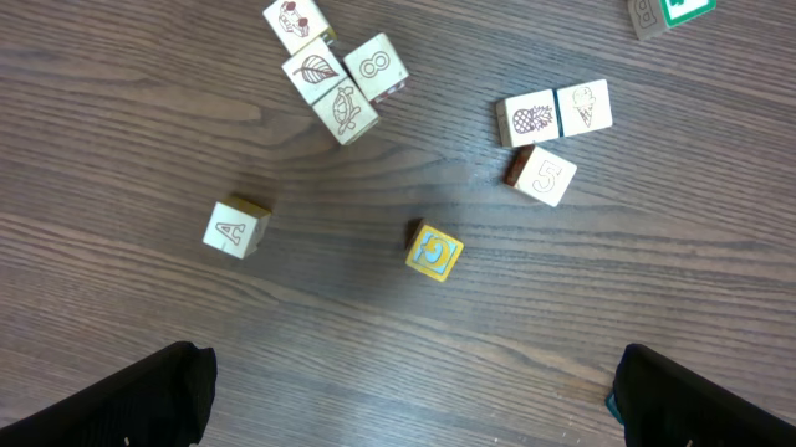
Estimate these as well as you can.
**Question:** Would a 1 centimetre gap between the fingers be wide enough for the yellow cube seen at (435, 250)? (Y/N)
**Answer:** N

**Question:** Across the image, toward the yellow cube seen at (435, 250), which way does the top cube seen at (305, 24) need to go? Left or right?
**Answer:** right

**Question:** If the top cube seen at (305, 24) were slid to the yellow cube seen at (435, 250), which way would it move in the image, down or up?
**Answer:** down

